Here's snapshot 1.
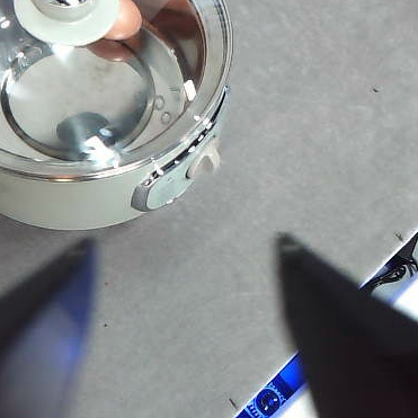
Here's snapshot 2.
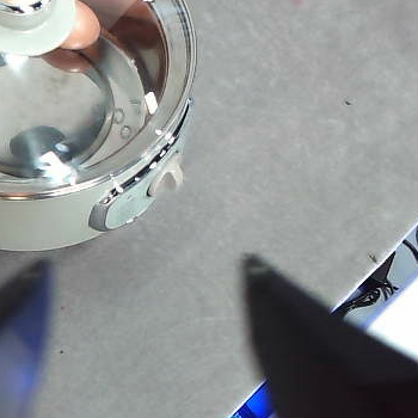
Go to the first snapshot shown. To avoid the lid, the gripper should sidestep right.
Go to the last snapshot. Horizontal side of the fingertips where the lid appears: left
